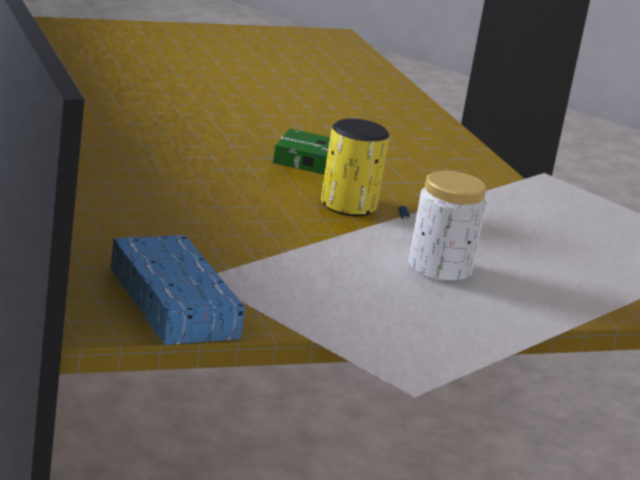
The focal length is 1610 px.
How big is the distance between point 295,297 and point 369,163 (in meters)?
0.286

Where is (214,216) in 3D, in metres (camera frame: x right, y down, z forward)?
(-0.132, -0.029, 2.003)

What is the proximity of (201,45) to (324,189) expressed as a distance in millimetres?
665

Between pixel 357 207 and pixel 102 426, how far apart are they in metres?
1.066

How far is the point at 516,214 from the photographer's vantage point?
215.9 cm

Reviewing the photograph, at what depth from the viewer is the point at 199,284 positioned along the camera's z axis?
1.726 meters

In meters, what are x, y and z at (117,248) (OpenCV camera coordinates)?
(-0.226, 0.009, 1.793)

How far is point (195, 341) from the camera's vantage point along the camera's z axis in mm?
1685

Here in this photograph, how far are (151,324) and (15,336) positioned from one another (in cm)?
15.6

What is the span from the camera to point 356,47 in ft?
9.112

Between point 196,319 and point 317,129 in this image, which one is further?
point 317,129

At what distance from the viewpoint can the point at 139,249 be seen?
1786mm

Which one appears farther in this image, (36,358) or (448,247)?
(448,247)

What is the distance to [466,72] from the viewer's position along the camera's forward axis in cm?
532.4

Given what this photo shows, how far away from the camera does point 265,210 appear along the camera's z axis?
2.045 meters

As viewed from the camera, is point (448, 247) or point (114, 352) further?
point (448, 247)

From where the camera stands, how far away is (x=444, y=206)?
1878 millimetres
